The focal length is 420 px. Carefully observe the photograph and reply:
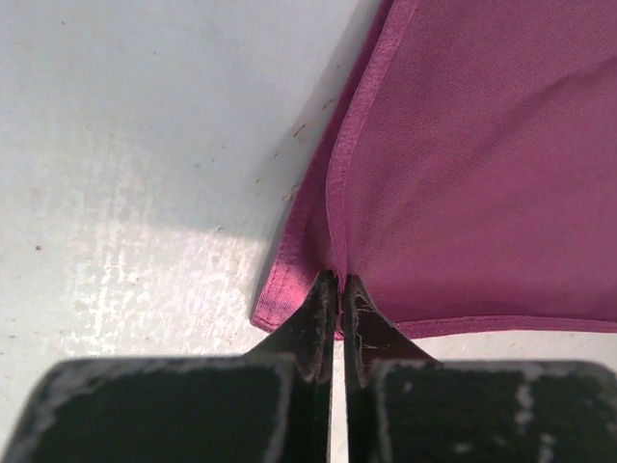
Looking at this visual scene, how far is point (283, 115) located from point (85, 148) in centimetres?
5.1

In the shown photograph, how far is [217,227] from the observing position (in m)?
0.14

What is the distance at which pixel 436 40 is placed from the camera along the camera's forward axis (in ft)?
0.38

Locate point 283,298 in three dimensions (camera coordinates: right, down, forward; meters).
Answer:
(-0.009, 0.026, 0.161)

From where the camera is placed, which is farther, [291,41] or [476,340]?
[476,340]

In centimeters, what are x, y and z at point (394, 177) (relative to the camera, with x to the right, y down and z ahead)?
(3.0, -1.9, 14.1)

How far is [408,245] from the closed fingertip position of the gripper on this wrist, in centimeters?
3.3

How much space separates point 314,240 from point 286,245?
1.0 cm

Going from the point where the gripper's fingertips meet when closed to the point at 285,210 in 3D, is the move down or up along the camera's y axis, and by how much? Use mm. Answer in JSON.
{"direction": "up", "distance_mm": 25}

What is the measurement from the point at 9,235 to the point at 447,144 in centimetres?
13.4

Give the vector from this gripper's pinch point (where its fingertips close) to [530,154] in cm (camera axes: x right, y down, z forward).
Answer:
(7.5, -4.9, 0.6)

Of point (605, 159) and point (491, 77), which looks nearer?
point (491, 77)

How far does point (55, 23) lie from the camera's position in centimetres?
9.2

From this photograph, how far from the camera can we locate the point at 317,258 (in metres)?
0.15

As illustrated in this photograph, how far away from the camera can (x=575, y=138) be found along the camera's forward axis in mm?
158

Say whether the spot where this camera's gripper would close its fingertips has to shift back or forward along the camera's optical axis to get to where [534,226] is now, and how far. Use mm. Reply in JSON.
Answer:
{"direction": "forward", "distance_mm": 35}

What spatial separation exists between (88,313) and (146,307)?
1.7 cm

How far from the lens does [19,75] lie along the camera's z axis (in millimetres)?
96

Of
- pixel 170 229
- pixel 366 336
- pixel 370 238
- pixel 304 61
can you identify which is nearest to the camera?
pixel 366 336

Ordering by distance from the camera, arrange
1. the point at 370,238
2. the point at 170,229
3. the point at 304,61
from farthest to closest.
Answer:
the point at 370,238 → the point at 170,229 → the point at 304,61

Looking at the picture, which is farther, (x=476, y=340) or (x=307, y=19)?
(x=476, y=340)

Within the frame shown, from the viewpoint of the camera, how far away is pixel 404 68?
11.9 centimetres

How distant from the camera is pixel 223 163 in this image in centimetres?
12.2

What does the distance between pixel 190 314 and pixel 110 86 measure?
85 millimetres

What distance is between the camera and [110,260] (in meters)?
0.13

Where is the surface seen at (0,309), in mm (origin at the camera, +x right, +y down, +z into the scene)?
(-91, 23, 131)
